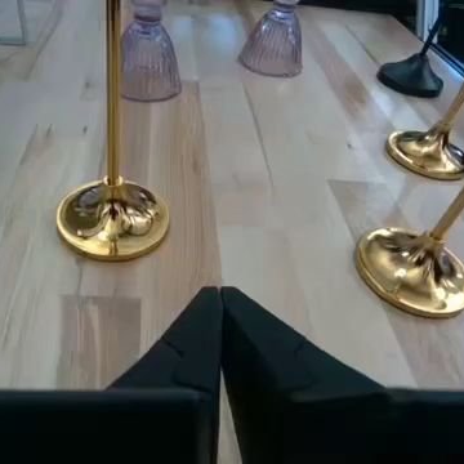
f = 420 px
Relative to my fingers, the shiny gold candle stick holder at (422, 150) is on my right.
The gripper's remaining advance to be level with the shiny gold candle stick holder at (422, 150) is 250 millimetres.
